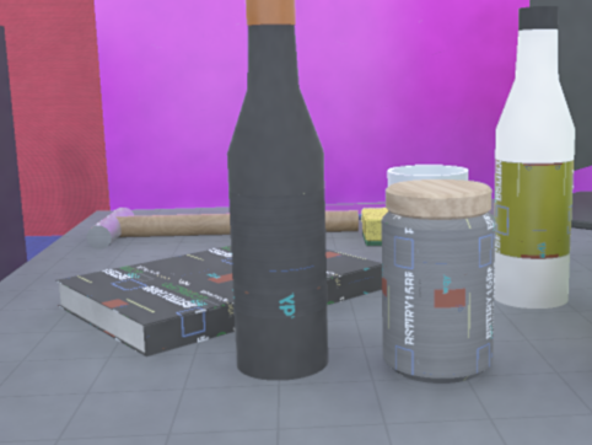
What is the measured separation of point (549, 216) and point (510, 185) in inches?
1.51

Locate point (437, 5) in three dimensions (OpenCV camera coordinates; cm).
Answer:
(21.9, -33.5, 114.2)

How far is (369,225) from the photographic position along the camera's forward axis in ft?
2.62

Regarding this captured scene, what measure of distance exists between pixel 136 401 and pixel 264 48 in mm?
219

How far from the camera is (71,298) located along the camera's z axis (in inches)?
23.97

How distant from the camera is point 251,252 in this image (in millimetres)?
452

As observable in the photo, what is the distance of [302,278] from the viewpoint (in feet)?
1.49

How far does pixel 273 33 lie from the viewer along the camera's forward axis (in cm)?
43.7

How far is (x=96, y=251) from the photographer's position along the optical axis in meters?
0.82

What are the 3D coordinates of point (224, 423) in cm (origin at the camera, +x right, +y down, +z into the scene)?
(-3.9, 10.9, 41.0)

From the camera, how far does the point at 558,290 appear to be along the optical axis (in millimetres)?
581

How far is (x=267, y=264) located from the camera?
44.9 centimetres

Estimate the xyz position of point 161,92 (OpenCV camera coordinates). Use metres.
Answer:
(-0.207, -0.200, 1.164)

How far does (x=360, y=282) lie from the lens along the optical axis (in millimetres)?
627
